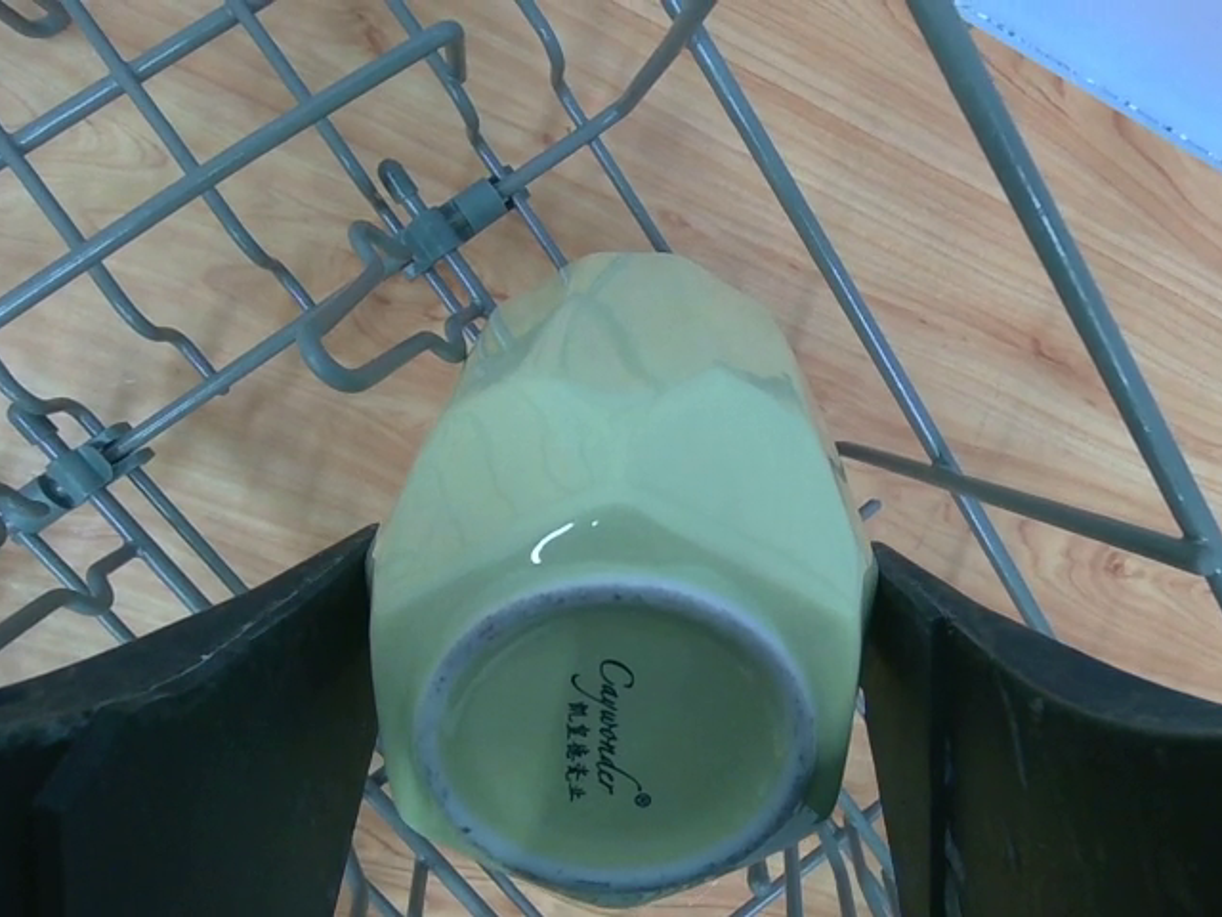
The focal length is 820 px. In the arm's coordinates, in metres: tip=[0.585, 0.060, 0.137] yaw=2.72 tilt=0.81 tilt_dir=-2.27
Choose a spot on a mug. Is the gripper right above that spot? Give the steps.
Mug: at (619, 574)
Going straight down, the gripper lands at: (625, 552)
Error right in the picture ≈ -0.013 m
Error up in the picture ≈ 0.009 m, ignoring height (the point only appears below the landing spot because of the viewpoint)
Picture right, in the arm's axes = (cos(yaw), sin(yaw)) = (cos(2.72), sin(2.72)) = (-0.912, 0.409)
Picture up, in the arm's axes = (-sin(yaw), cos(yaw)) = (-0.409, -0.912)
Move = error right * picture right + error up * picture up = -0.013 * (-0.912, 0.409) + 0.009 * (-0.409, -0.912) = (0.008, -0.014) m
New position = tip + move = (0.585, 0.060) + (0.008, -0.014) = (0.593, 0.046) m
Distance to move = sqrt(0.008^2 + (-0.014)^2) = 0.016 m
Lined up (within 0.02 m)? 0.016 < 0.02, so yes
